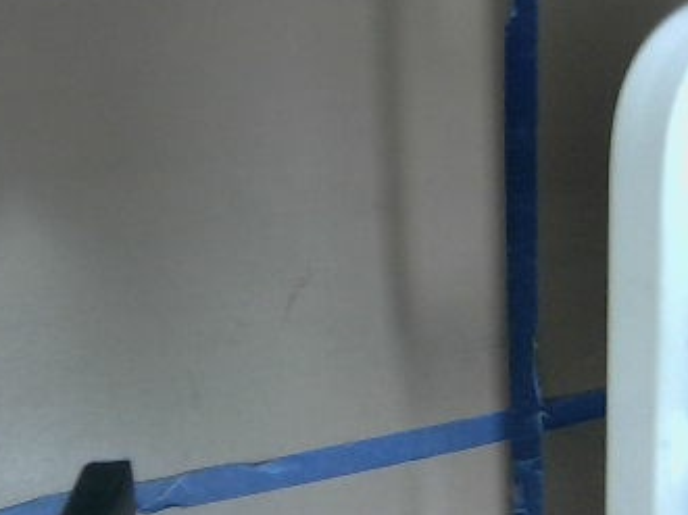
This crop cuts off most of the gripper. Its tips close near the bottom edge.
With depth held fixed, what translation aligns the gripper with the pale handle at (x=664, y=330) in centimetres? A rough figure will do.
right by 4; up by 3
